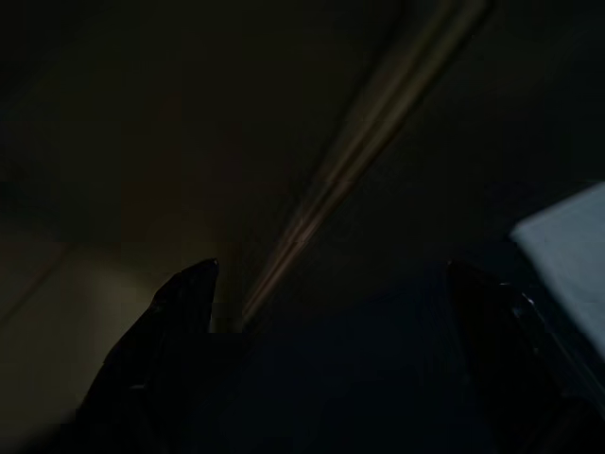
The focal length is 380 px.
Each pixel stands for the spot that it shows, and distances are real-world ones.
Input: How distant is the spot at pixel (x=560, y=373) from the spot at pixel (x=95, y=254)? Use a full sentence.
Output: The straight-line distance between the spot at pixel (x=95, y=254) and the spot at pixel (x=560, y=373) is 95.1 centimetres.
Input: Measure the spot at pixel (x=112, y=272) to the spot at pixel (x=569, y=292), straight line. Use a full sentence.
Output: The 3D distance between the spot at pixel (x=112, y=272) and the spot at pixel (x=569, y=292) comes to 108.4 centimetres.
Input: The spot at pixel (x=57, y=238) is how far from the camera? Use a full sentence.
Output: The spot at pixel (x=57, y=238) sits 86.8 centimetres from the camera.
Input: What's the camera-distance offset of the spot at pixel (x=579, y=273) beyond the spot at pixel (x=127, y=333)? Use a full sentence.
Output: The distance from the camera to the spot at pixel (x=579, y=273) exceeds that to the spot at pixel (x=127, y=333) by 85.5 centimetres.
Input: For my depth test, please say which of the spot at pixel (x=560, y=373) and the spot at pixel (x=112, y=272) is the farther object. Use a full sentence.
Output: Of the spot at pixel (x=560, y=373) and the spot at pixel (x=112, y=272), the camera is farther from the spot at pixel (x=112, y=272).
Input: please estimate depth for the spot at pixel (x=569, y=292)
Use a full sentence.
Output: The range from the camera to the spot at pixel (x=569, y=292) is 90.3 centimetres.
